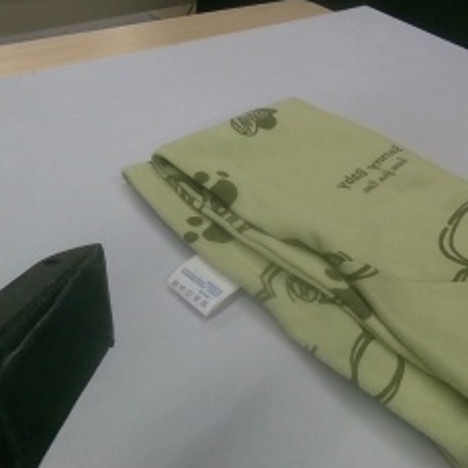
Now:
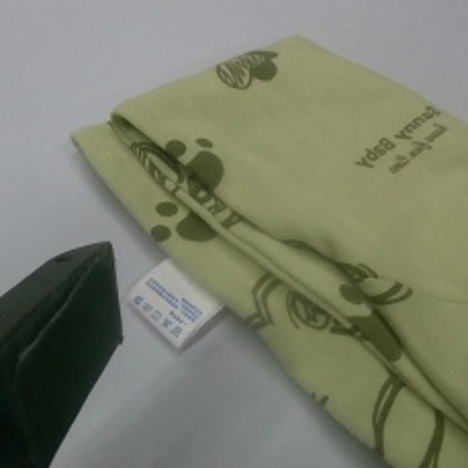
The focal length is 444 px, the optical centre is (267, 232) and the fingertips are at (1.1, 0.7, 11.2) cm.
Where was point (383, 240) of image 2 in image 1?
[358, 239]
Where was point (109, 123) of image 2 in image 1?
[150, 162]
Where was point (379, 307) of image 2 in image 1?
[354, 283]
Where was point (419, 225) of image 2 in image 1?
[386, 228]
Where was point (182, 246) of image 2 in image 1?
[208, 246]
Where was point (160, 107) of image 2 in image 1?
[189, 149]
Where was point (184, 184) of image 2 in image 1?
[208, 203]
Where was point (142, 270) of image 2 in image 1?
[177, 263]
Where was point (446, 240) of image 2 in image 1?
[406, 238]
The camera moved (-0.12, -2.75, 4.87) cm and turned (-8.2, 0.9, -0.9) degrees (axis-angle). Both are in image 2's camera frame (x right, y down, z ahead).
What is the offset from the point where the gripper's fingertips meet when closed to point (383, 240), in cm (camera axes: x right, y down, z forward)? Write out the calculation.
Same point in image 1: (358, 239)
Lens distortion: small
Corrected for the turn = (358, 239) rotated by (8.2, -0.9, 0.9) degrees = (352, 177)
Disparity in y = 177 - 240 = -63 px
Pixels from centre = 177 - 232 = -55 px
Depth = (focal length * move down - pixels from centre * move ahead) / disparity = (444 * (-2.75) - (-55) * 4.87) / (-63) = (-1221 - (-267.85)) / (-63) = -953.15 / (-63) = 15.1 cm
Right of the camera = (x - centre x) * depth / focal length = (383 - 267) * 15.1 / 444 = 3.9 cm
Down from the camera = (y - centre y) * depth / focal length = (240 - 232) * 15.1 / 444 = 0.3 cm
From the fingertips = (right, down, depth) - fingertips = (3.9, 0.3, 15.1) - (1.1, 0.7, 11.2) = (2.8, -0.4, 3.9) cm
If I closed now, would that point be between the fingertips? no
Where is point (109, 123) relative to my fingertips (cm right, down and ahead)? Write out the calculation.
Same point in image 1: (150, 162)
Lens distortion: small
Corrected for the turn = (150, 162) rotated by (8.2, -0.9, 0.9) degrees = (140, 92)
Disparity in x = 140 - 109 = 31 px
Pixels from centre = 140 - 267 = -127 px
Depth = (focal length * move right - pixels from centre * move ahead) / disparity = (444 * (-0.12) - (-127) * 4.87) / 31 = (-53.28 - (-618.49)) / 31 = 565.21 / 31 = 18.2 cm
Right of the camera = (x - centre x) * depth / focal length = (109 - 267) * 18.2 / 444 = -6.5 cm
Down from the camera = (y - centre y) * depth / focal length = (123 - 232) * 18.2 / 444 = -4.5 cm
From the fingertips = (right, down, depth) - fingertips = (-6.5, -4.5, 18.2) - (1.1, 0.7, 11.2) = (-7.6, -5.2, 7.0) cm
If I closed now, would that point be between the fingertips? no
